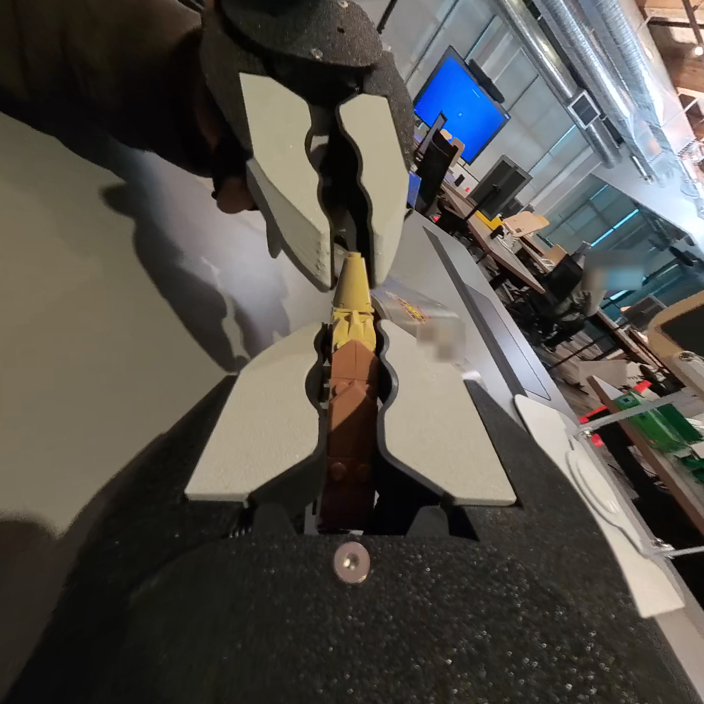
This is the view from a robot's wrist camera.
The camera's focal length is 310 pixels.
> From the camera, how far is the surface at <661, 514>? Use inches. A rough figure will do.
49
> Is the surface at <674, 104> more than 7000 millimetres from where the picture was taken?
no
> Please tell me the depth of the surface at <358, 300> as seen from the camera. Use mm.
120
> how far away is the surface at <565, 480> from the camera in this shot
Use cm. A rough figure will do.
7
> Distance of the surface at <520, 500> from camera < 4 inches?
yes
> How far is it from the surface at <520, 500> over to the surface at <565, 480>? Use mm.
13
